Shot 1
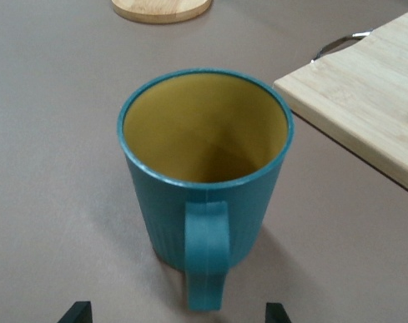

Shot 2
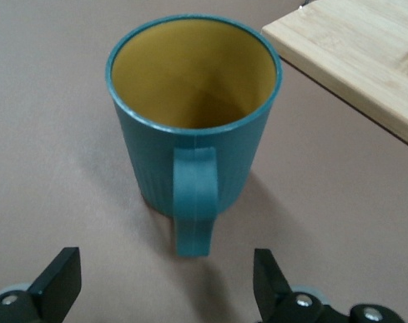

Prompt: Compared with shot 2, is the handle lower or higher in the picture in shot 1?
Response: lower

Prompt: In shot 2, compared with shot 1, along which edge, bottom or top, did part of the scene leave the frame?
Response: top

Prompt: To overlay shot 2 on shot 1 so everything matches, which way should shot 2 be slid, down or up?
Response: down

